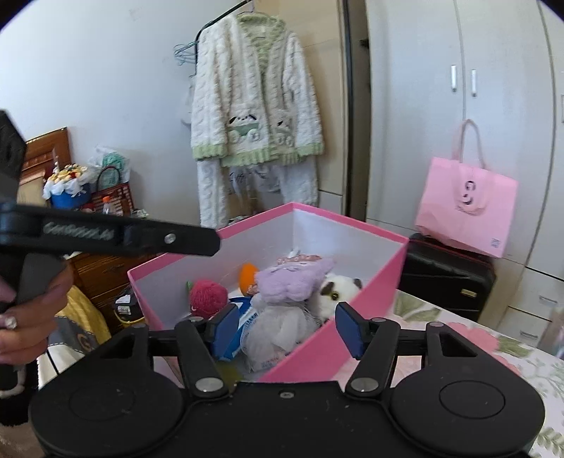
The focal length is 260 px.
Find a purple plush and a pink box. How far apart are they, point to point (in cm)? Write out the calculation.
Purple plush: at (292, 280), depth ≈ 26.0 cm
Pink box: at (365, 252), depth ≈ 36.4 cm
Gap across the image ≈ 11.0 cm
Depth gap = 36.4 - 26.0 = 10.4 cm
Total distance = √(gap across the image² + depth gap²) = √(11.0² + 10.4²) = 15.1 cm
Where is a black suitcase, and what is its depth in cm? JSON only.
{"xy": [453, 279], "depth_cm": 67.7}
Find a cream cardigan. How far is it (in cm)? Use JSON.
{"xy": [255, 112], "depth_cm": 86.7}
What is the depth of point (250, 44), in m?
0.76
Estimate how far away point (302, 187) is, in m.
1.23
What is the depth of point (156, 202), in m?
1.35
